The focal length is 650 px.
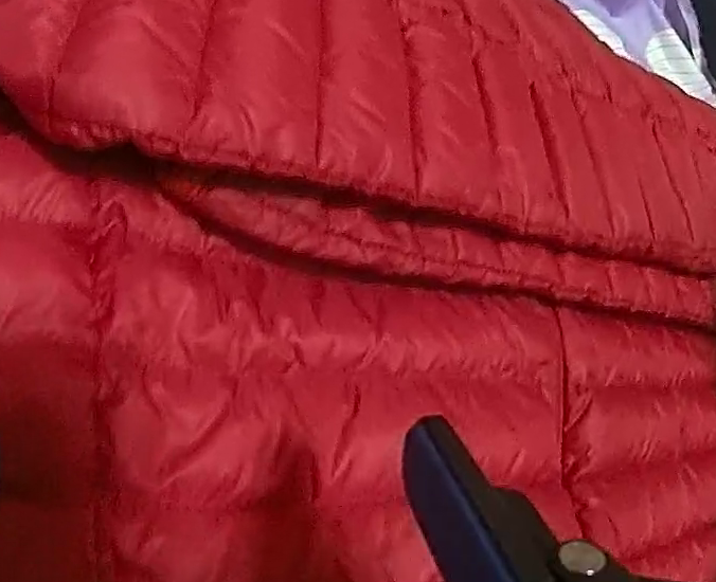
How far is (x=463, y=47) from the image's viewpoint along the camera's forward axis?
0.707ft

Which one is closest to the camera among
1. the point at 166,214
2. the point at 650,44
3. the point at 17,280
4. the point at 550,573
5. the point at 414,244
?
the point at 550,573

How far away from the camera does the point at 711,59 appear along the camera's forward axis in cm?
51.2

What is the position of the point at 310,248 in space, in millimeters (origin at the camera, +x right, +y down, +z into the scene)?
(-12, -11, 172)

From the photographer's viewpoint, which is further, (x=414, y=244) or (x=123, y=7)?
(x=414, y=244)

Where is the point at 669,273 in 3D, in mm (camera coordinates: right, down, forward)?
(146, -6, 276)

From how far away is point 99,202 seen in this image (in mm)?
148

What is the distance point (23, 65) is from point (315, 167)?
0.253 feet

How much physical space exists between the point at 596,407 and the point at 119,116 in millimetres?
188

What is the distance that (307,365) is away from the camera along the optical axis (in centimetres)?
16.7

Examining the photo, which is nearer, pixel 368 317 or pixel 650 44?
pixel 368 317

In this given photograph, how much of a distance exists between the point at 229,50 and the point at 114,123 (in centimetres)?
3.8

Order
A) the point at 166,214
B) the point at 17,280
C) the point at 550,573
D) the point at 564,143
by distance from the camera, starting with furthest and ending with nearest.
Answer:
the point at 564,143
the point at 166,214
the point at 17,280
the point at 550,573

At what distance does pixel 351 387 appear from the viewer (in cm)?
17.0

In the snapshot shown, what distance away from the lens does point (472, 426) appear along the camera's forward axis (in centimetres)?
18.6

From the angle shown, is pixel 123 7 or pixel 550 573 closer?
pixel 550 573

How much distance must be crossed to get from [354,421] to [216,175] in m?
0.072

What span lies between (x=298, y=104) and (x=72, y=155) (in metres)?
0.060

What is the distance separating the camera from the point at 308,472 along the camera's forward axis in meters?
0.156

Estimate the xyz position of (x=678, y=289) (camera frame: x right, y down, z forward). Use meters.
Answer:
(0.153, 0.001, 0.280)

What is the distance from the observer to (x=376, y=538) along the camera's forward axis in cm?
15.9

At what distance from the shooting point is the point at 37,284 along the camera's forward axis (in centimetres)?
13.0

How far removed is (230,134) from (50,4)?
0.182ft
